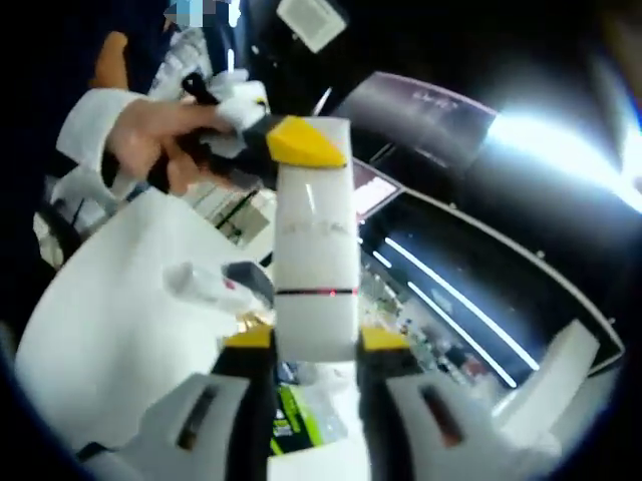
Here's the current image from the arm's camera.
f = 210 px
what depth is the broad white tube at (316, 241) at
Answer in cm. 11.2 cm
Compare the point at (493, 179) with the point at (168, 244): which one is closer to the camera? the point at (168, 244)
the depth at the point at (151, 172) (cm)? 14.4 cm
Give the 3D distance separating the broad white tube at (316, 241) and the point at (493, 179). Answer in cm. 269.4 cm
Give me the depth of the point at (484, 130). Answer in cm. 44.2 cm
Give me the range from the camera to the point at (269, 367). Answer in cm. 7.3 cm
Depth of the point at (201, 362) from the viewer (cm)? 12.4 cm
